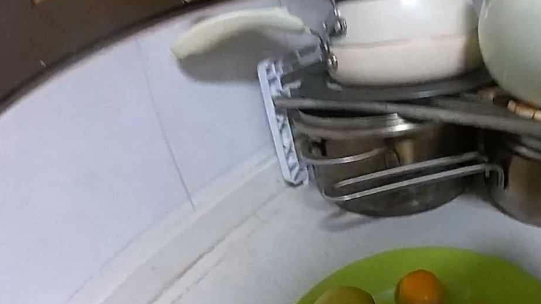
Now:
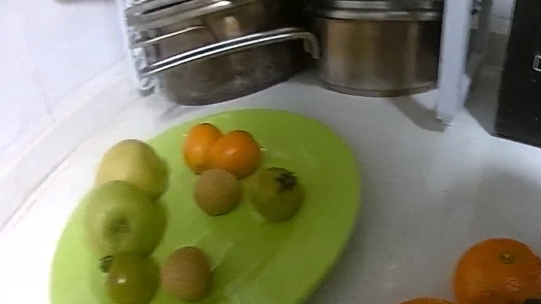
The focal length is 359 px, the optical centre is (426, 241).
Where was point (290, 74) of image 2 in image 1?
[462, 190]
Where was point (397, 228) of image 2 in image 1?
out of view
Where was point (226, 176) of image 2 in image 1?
out of view
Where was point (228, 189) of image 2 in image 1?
out of view
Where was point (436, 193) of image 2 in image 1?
out of view
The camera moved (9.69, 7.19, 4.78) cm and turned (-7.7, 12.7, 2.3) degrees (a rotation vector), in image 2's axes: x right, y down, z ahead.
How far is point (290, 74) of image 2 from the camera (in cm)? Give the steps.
Same point in image 1: (462, 190)
Lens distortion: too large to triangulate
Depth ≈ 34.0 cm
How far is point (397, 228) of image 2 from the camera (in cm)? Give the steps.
Same point in image 1: out of view, so can't triangulate
Depth ≈ 20.3 cm
